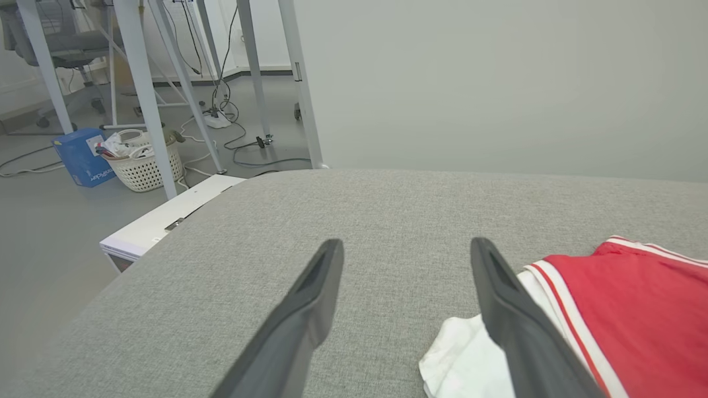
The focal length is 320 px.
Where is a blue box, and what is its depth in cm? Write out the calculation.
Position in the image: (82, 157)
Endpoints: (75, 130), (96, 185)
Span in pixels = √((96 - 75)² + (185 - 130)²) = 59 px
Actual span ≈ 22.1 cm
Distance = focal length × actual span / span in pixels = 320 × 22.1 / 59 = 119.9 cm
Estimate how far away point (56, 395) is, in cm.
19.7
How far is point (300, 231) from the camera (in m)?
0.32
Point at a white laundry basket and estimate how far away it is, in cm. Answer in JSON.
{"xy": [143, 167], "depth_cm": 113.4}
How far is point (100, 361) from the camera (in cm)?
21.6
